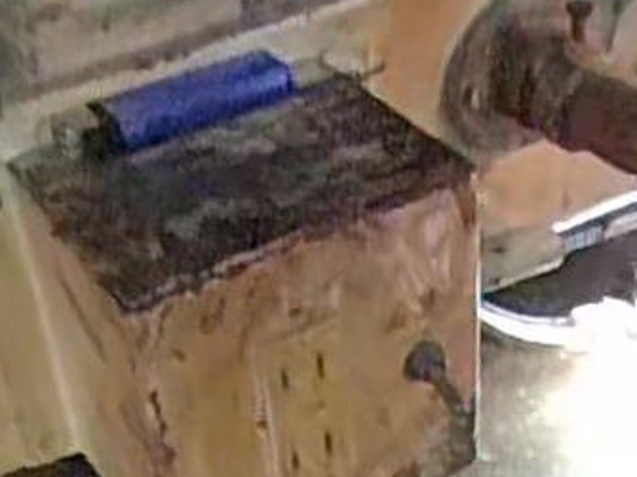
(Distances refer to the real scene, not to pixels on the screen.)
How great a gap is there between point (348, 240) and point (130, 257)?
0.216 feet

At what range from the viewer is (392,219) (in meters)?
0.38

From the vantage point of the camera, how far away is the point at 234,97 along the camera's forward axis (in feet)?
1.37

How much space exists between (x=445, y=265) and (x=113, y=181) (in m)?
0.11

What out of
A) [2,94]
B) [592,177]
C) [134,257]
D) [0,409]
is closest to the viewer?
[134,257]

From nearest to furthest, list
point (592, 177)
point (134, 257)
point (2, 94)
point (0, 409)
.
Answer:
point (134, 257) < point (2, 94) < point (0, 409) < point (592, 177)

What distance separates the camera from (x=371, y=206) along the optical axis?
1.224 feet

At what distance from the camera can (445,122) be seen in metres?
0.53

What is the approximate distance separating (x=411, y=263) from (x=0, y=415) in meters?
0.17

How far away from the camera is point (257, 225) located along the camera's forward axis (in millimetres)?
365

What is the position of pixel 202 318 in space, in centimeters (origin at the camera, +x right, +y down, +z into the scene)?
(-3.3, 2.3, 35.3)

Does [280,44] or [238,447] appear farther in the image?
[280,44]

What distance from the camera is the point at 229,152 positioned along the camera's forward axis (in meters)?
0.40

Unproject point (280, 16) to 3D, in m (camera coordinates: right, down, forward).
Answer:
(-0.014, -0.080, 0.448)

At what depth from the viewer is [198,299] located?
347 mm

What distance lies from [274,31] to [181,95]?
4.8cm

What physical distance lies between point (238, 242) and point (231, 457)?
0.245ft

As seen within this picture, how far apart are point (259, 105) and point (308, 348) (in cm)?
8.9

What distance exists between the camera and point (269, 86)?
1.388ft

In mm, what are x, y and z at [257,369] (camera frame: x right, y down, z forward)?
(-18, 40, 374)

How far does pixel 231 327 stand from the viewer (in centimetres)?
35.9

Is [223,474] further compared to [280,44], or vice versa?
[280,44]

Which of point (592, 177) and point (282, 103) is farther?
point (592, 177)
